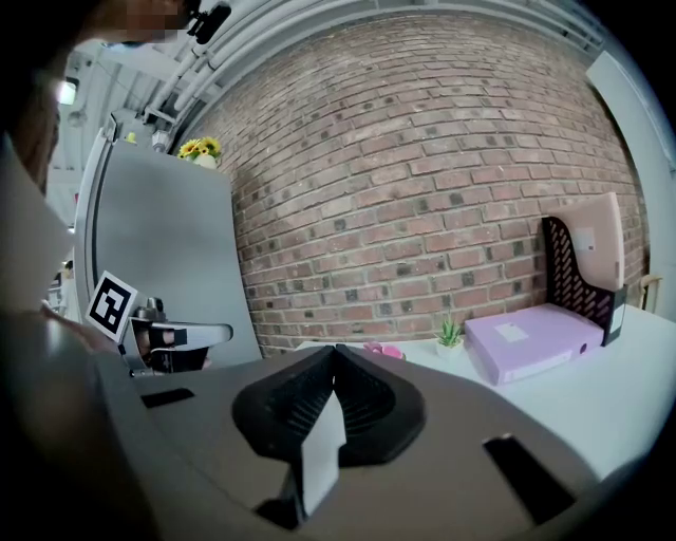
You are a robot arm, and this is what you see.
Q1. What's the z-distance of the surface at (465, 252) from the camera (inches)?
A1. About 15.5 in.

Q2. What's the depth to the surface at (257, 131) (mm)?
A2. 597 mm from the camera.

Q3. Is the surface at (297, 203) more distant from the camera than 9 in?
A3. Yep.

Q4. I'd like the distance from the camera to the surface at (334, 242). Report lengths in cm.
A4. Its depth is about 52.2 cm.

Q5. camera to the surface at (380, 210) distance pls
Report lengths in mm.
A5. About 463 mm.

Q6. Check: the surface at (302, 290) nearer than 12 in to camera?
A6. Nope.

